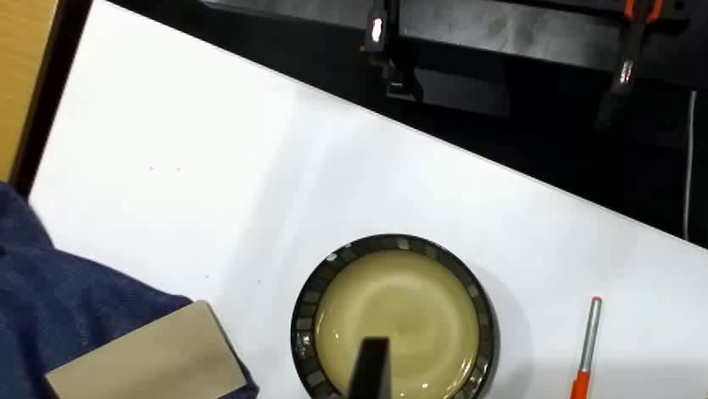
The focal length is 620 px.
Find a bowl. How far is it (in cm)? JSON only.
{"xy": [400, 309], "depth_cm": 63.8}
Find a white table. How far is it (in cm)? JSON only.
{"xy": [171, 178], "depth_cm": 66.1}
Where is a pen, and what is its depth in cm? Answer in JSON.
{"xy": [586, 366], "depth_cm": 63.5}
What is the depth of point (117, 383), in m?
0.624
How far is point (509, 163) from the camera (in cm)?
139.2
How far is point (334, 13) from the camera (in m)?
0.569
